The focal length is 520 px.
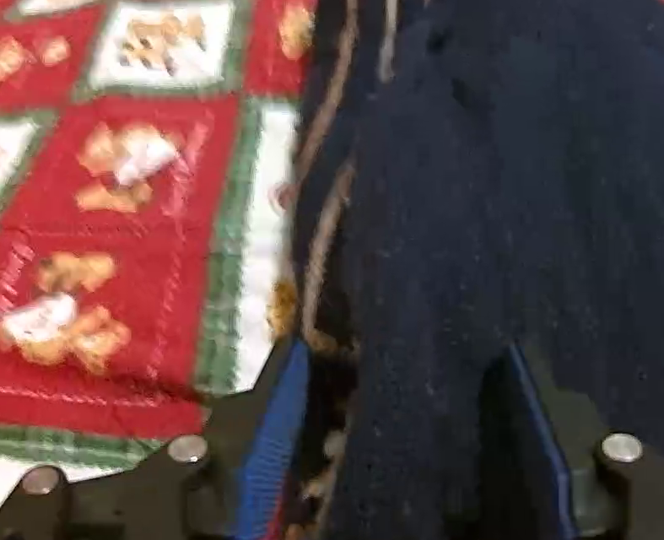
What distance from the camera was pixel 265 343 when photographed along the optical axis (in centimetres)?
15.6

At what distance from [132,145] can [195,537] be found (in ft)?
0.605

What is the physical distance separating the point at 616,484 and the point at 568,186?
0.111 meters

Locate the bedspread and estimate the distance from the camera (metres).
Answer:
[21, 184], 0.200 metres

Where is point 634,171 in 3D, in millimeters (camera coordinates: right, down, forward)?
(106, -33, 157)

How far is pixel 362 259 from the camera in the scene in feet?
0.414

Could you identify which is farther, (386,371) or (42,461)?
(42,461)

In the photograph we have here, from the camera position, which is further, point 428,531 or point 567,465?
point 428,531

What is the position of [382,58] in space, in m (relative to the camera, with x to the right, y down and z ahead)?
(0.020, -0.087, 0.201)

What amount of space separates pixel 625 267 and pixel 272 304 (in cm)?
11.2

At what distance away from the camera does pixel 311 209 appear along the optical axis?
15.9 centimetres

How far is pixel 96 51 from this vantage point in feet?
0.825

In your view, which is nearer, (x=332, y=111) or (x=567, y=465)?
(x=567, y=465)

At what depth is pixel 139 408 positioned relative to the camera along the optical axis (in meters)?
0.143

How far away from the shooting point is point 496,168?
15.4cm

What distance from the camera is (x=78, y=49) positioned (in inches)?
10.01

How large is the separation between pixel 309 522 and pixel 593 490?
66mm

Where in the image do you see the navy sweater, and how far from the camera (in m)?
[628,192], 0.153 m

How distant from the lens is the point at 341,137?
6.99 inches
